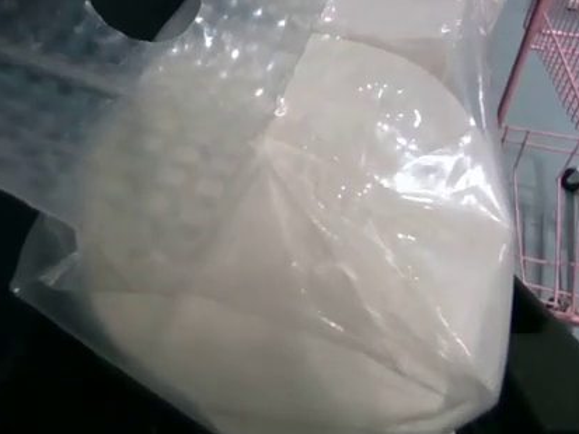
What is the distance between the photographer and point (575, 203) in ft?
4.703

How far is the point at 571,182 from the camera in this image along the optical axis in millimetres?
1469

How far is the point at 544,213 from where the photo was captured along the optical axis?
144.5 centimetres

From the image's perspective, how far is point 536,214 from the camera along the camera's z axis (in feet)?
4.736

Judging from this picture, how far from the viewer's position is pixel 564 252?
134.3cm

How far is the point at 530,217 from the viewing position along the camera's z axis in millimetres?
1433
